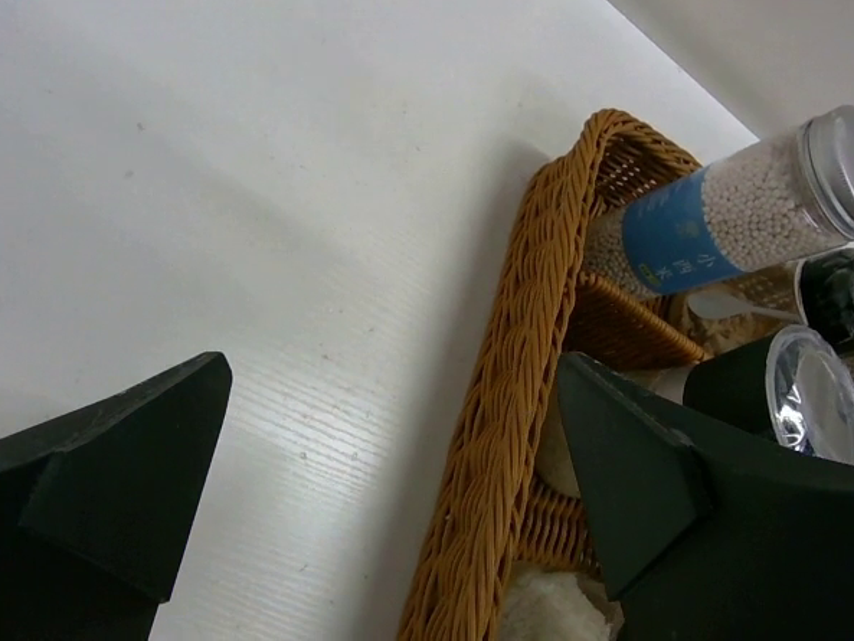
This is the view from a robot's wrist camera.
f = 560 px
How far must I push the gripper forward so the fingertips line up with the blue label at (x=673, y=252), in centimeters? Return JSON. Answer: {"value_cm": 12.3}
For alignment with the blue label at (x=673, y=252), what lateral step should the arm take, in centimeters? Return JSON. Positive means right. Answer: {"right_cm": 14.2}
